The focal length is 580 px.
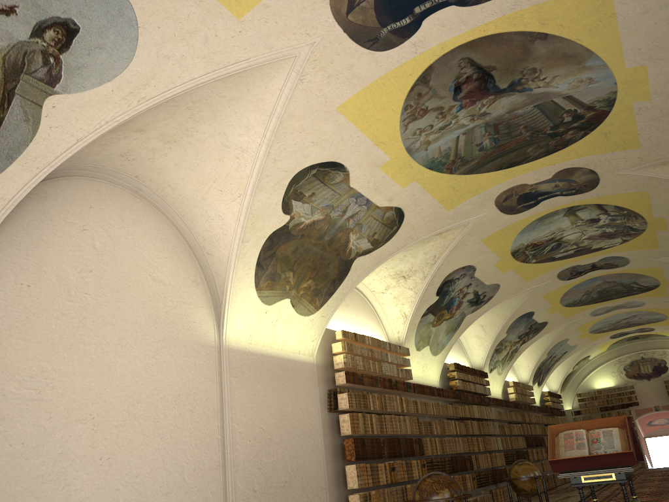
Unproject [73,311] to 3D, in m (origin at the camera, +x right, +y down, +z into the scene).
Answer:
(-3.72, 0.70, 8.27)

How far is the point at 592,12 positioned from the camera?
322 inches

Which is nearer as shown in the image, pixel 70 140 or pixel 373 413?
pixel 70 140

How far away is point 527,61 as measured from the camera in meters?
9.34

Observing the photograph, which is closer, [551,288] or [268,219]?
[268,219]

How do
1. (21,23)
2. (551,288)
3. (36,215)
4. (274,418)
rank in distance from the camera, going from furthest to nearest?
(551,288)
(274,418)
(36,215)
(21,23)

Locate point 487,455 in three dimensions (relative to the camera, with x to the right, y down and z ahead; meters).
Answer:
(5.39, 6.81, 20.47)

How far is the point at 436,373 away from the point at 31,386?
14.5 meters

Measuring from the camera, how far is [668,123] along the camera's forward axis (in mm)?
10826

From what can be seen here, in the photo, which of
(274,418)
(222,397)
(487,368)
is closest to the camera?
(222,397)

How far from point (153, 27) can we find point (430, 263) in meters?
10.6

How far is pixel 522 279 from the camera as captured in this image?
19947 mm

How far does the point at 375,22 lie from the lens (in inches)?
321

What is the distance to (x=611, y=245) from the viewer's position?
18.4 m

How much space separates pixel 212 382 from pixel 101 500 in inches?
114

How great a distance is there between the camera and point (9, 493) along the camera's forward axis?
685 centimetres

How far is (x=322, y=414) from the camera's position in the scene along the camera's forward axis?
13187mm

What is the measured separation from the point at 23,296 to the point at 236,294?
3.97 metres

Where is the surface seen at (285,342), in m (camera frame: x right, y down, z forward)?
(-1.05, 1.72, 12.44)

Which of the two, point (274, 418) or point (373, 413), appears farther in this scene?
point (373, 413)

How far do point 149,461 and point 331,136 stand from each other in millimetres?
6001

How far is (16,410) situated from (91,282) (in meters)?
2.16

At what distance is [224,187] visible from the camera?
10.0 meters
